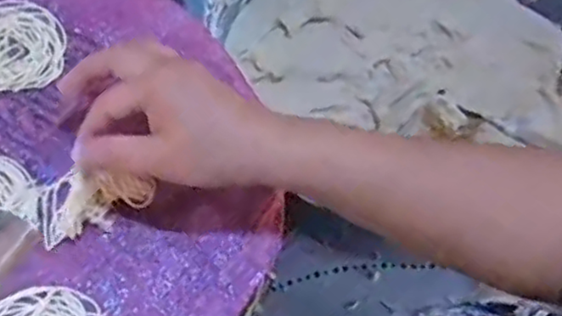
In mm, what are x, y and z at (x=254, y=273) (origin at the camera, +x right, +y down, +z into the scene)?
(-17, 73, 425)

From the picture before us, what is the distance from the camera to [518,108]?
700 millimetres

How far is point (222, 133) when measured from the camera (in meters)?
0.371

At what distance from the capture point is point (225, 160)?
0.375 metres

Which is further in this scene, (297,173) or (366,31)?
(366,31)

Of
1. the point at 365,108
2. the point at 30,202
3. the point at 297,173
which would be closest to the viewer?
the point at 297,173

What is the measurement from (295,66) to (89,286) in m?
0.363

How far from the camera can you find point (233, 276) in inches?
16.68

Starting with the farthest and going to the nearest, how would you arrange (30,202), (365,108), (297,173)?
1. (365,108)
2. (30,202)
3. (297,173)

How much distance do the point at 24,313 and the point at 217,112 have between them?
173 millimetres

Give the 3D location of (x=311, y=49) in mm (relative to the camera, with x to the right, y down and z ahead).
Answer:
(28, -108, 702)

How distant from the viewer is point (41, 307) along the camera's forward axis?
1.303 ft

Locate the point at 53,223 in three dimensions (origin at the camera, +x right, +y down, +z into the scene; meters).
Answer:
(-0.149, 0.043, 0.423)

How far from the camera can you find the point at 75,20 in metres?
0.485

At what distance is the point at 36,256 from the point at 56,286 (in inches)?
0.93

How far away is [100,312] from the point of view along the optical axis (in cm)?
40.5

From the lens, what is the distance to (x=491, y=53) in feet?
2.392

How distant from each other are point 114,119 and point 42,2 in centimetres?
16.3

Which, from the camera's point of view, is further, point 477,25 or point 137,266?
point 477,25

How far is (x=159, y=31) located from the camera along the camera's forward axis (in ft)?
1.605

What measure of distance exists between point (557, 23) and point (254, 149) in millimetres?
472

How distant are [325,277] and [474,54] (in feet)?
0.891
